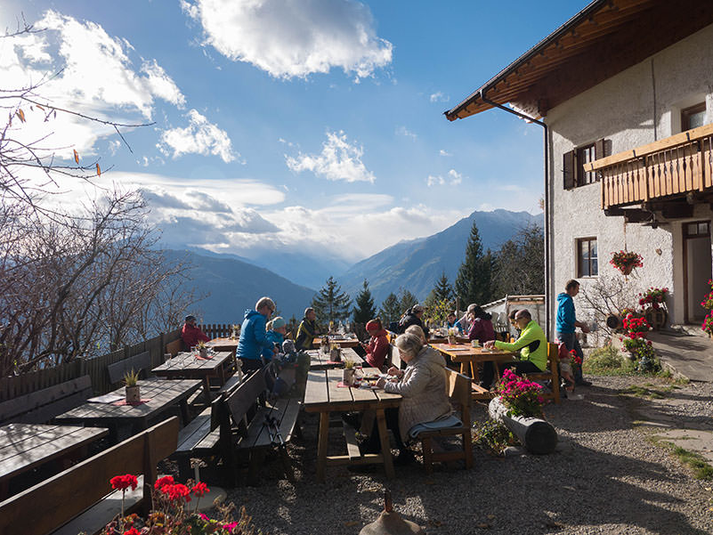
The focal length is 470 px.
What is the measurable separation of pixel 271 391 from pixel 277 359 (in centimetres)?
58

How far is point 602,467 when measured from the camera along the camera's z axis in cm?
506

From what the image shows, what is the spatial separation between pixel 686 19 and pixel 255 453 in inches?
490

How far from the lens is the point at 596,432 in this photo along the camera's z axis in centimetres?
627

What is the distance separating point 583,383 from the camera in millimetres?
9166

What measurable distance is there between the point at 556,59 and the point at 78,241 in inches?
515

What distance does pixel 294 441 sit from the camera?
20.1 feet

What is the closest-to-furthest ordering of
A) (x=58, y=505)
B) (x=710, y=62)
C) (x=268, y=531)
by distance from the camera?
(x=58, y=505) < (x=268, y=531) < (x=710, y=62)

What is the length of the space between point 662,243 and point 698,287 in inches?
75.6

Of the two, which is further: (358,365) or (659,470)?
(358,365)

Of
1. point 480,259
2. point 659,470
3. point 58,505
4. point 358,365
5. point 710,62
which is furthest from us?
point 480,259

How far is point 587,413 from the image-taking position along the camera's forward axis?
7176 millimetres

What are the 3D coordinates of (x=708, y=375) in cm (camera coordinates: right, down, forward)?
(642, 197, 871)

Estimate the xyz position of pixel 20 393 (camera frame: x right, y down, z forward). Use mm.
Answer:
(-3918, 1472, 5432)

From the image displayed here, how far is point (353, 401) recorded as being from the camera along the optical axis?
4672 mm

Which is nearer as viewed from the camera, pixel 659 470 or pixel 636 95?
pixel 659 470

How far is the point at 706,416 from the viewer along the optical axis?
6.71m

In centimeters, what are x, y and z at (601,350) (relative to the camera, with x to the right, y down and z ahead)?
(613, 208, 1190)

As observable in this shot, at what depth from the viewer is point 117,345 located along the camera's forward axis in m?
10.8

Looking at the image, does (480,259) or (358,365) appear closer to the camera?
(358,365)

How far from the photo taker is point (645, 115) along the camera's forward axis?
38.4 ft

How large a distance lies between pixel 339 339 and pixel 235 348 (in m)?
2.59

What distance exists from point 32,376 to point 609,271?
12952 millimetres
